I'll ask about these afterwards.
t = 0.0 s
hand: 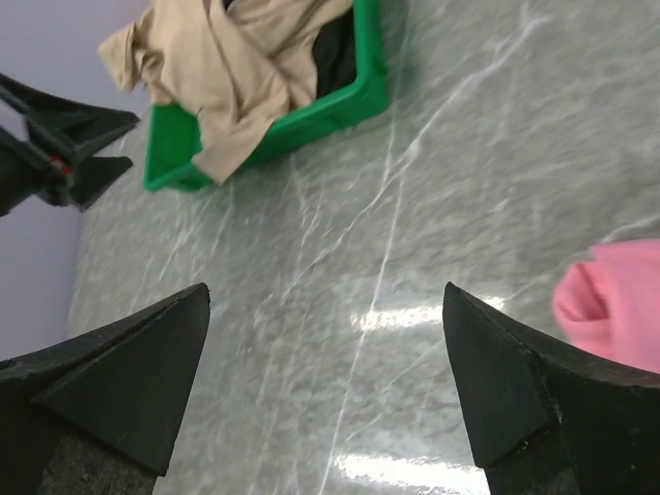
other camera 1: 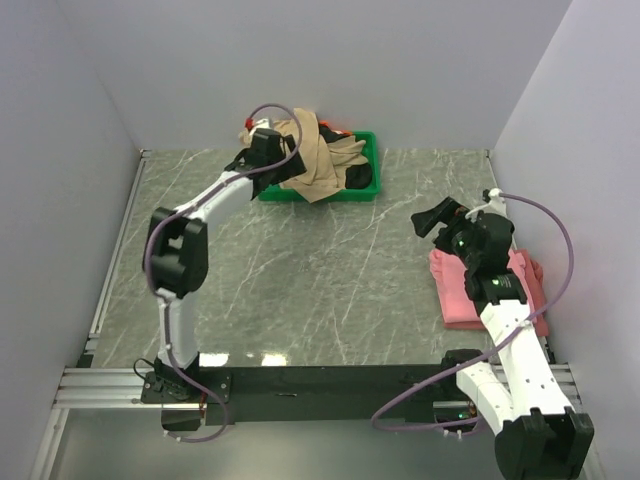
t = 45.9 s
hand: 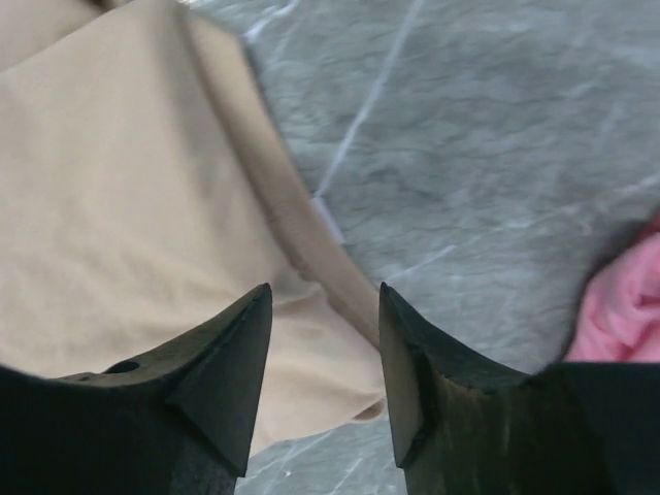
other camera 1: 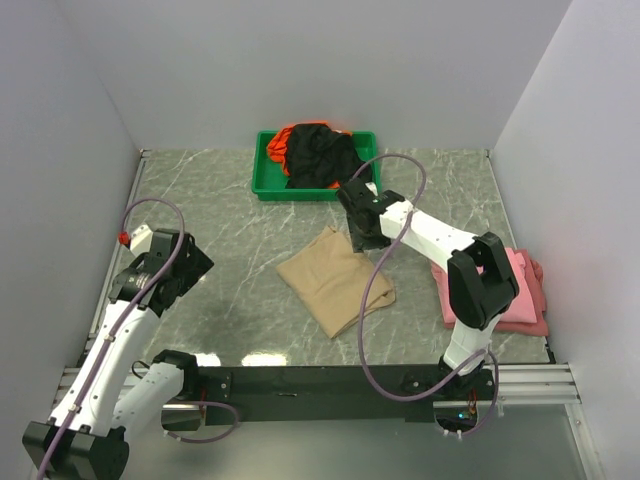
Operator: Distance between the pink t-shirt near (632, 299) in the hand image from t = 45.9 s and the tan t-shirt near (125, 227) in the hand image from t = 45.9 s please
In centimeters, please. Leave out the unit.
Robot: 26.4
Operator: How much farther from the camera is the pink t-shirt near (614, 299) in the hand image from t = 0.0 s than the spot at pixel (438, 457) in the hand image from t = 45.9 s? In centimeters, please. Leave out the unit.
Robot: 15.1
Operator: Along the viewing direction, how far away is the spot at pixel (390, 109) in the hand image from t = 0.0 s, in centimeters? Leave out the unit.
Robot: 41.1
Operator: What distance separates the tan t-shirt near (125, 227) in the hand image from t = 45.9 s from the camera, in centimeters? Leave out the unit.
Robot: 19.8
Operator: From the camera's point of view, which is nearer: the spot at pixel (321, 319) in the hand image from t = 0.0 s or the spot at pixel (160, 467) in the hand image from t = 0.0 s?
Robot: spot at pixel (160, 467) in the hand image from t = 0.0 s
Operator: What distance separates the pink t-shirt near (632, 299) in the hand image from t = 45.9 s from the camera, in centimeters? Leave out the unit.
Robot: 21.3
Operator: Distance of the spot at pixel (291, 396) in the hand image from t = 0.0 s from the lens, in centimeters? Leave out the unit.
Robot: 41.0
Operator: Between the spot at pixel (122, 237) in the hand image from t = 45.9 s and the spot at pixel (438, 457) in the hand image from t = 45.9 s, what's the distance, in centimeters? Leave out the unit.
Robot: 18.8
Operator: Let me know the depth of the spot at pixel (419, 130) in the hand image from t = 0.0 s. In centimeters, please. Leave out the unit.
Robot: 38.5
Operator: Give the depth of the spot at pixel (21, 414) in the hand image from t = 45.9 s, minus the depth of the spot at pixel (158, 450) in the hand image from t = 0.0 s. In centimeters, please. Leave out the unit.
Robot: -7.3
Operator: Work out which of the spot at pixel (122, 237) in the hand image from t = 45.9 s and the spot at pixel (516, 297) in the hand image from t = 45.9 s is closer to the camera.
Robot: spot at pixel (122, 237) in the hand image from t = 45.9 s
